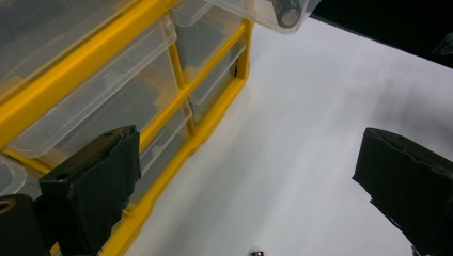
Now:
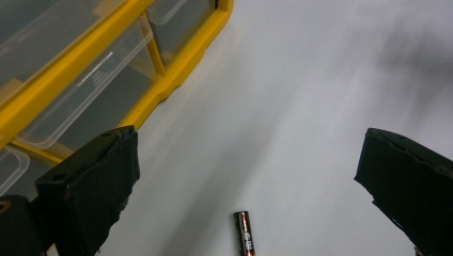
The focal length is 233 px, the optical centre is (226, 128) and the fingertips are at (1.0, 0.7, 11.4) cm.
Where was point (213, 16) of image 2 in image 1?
[232, 83]
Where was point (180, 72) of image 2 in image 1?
[207, 131]
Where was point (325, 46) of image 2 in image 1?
[326, 106]
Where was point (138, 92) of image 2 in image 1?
[174, 150]
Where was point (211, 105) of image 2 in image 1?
[231, 158]
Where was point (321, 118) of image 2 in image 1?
[323, 170]
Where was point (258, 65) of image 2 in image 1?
[270, 123]
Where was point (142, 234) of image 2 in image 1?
out of view
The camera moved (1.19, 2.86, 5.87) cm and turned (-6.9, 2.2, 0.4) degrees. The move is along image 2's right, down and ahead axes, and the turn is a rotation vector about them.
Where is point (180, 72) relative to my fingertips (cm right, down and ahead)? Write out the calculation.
Match in image 1: (207, 131)
Lens distortion: small
With the camera's turn undone = (207, 131) rotated by (6.9, -2.2, -0.4) degrees = (198, 103)
Parallax in y = 103 - 72 = 31 px
Pixels from centre = 103 - 128 = -25 px
Depth = (focal length · move down - pixels from centre · move ahead) / parallax = (233 · 2.86 - (-25) · 5.87) / 31 = (666.38 - (-146.75)) / 31 = 813.13 / 31 = 26.2 cm
Right of the camera = (x - centre x) · depth / focal length = (180 - 226) · 26.2 / 233 = -5.2 cm
Down from the camera = (y - centre y) · depth / focal length = (72 - 128) · 26.2 / 233 = -6.3 cm
Offset = (right, down, depth) - fingertips = (-5.2, -6.3, 26.2) - (1.0, 0.7, 11.4) = (-6.2, -7.0, 14.8) cm
Between the fingers? no
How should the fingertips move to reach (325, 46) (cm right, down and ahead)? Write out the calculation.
Match in image 1: (326, 106)
Lens distortion: small
With the camera's turn undone = (326, 106) rotated by (6.9, -2.2, -0.4) degrees = (317, 77)
Parallax in y = 77 - 46 = 31 px
Pixels from centre = 77 - 128 = -51 px
Depth = (focal length · move down - pixels from centre · move ahead) / parallax = (233 · 2.86 - (-51) · 5.87) / 31 = (666.38 - (-299.37)) / 31 = 965.75 / 31 = 31.2 cm
Right of the camera ≈ 13.3 cm
Down from the camera ≈ -11.1 cm
Offset = (right, down, depth) - fingertips = (13.3, -11.1, 31.2) - (1.0, 0.7, 11.4) = (12.3, -11.8, 19.8) cm
Between the fingers? no
